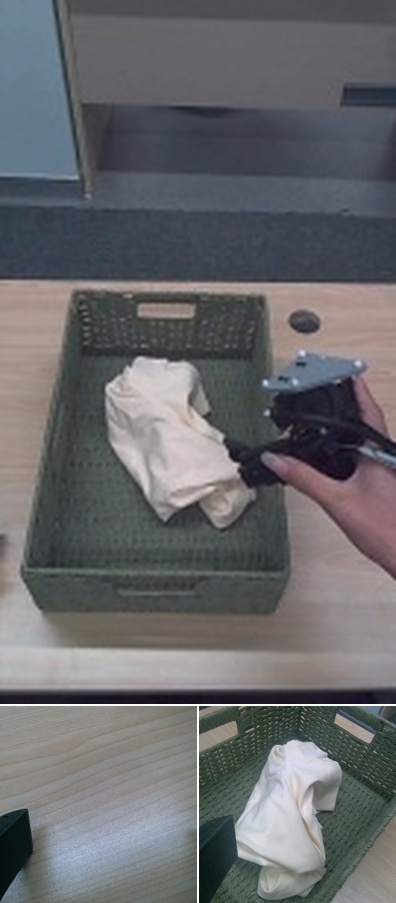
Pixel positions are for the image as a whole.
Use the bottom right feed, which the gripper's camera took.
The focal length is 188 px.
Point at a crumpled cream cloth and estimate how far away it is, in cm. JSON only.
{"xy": [290, 819], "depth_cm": 23.1}
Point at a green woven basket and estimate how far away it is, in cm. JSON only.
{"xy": [377, 776], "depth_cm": 34.3}
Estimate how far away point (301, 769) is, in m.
0.261
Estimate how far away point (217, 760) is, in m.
0.300
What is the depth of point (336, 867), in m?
0.266
